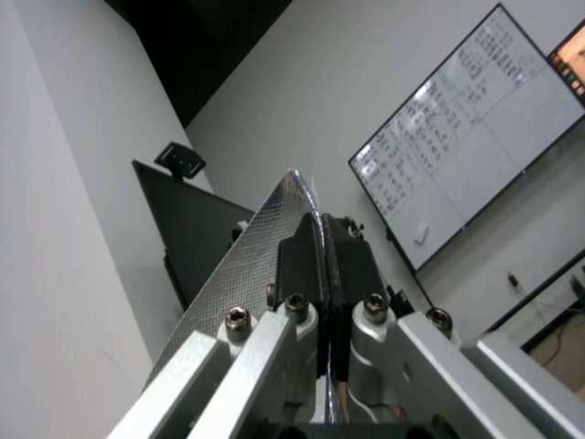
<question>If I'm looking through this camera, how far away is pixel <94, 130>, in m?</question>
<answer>From the viewpoint of this photo, pixel <94, 130> is 1.20m away.</answer>
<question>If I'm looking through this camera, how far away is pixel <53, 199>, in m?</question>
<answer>From the viewpoint of this photo, pixel <53, 199> is 1.01m away.</answer>
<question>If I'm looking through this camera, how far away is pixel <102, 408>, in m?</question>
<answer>From the viewpoint of this photo, pixel <102, 408> is 0.88m away.</answer>
